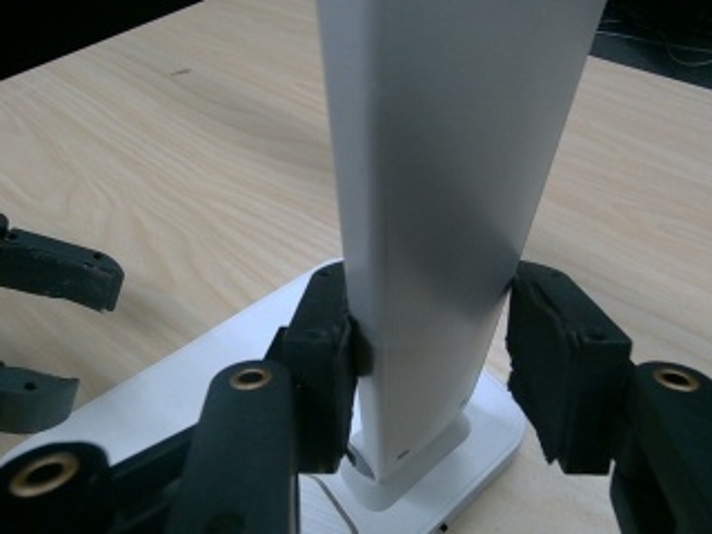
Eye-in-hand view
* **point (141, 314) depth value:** 9.6in
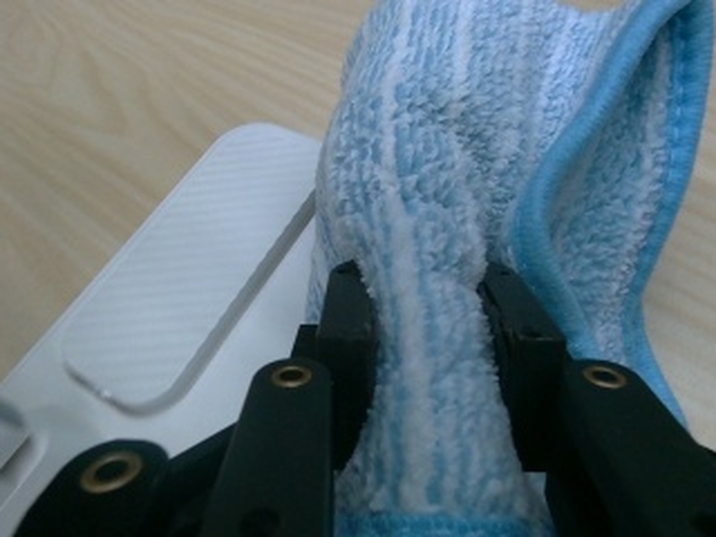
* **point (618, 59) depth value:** 3.4in
